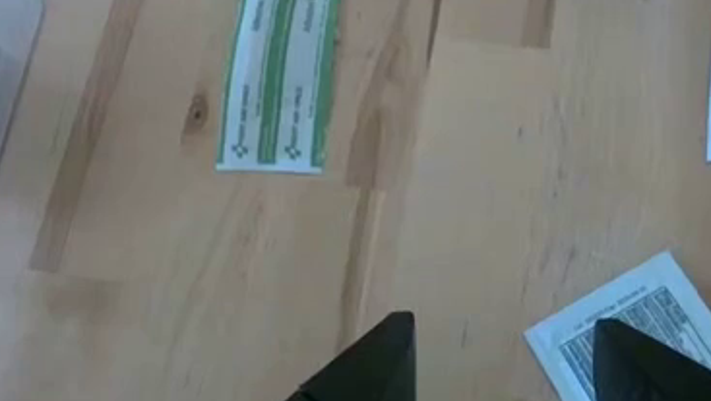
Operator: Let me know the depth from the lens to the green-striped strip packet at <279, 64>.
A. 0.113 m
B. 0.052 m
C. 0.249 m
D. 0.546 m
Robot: C
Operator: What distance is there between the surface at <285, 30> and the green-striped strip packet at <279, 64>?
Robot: 0.015 m
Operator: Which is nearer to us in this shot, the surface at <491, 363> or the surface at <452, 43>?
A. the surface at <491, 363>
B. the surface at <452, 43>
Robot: A
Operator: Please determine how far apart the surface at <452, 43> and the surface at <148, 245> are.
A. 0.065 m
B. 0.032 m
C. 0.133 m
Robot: C
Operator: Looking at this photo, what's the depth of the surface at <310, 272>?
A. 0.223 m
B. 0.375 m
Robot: A
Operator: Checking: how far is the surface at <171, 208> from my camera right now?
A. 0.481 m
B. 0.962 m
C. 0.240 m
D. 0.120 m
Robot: C
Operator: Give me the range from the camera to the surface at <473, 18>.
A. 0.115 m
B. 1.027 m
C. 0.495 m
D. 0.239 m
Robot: D
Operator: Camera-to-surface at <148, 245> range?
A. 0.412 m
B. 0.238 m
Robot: B
